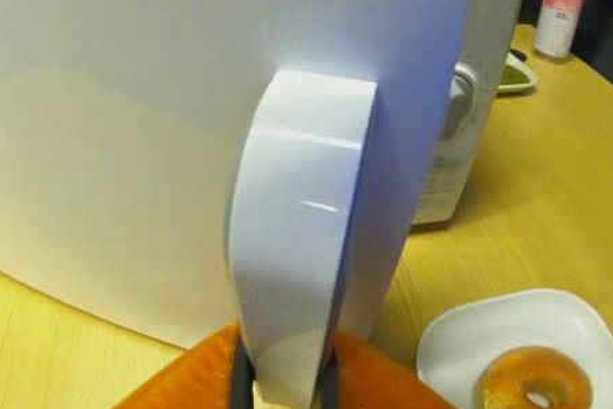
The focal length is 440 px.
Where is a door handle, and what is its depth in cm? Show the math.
Location: (305, 221)
Endpoints: (226, 225), (345, 247)
Size in pixels = √((345 - 226)² + (247 - 225)²) = 121 px
Physical size ≈ 1.9 cm
Distance from the camera = focal length × physical size / size in pixels = 440 × 1.9 / 121 = 6.9 cm
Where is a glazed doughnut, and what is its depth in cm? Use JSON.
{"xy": [535, 390], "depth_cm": 17.3}
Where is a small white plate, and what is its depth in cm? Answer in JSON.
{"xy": [590, 331], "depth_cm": 20.9}
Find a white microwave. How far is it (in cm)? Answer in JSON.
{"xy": [497, 2], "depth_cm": 18.8}
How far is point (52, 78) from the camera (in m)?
0.100
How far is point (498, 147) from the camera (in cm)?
38.2
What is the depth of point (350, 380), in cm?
10.0
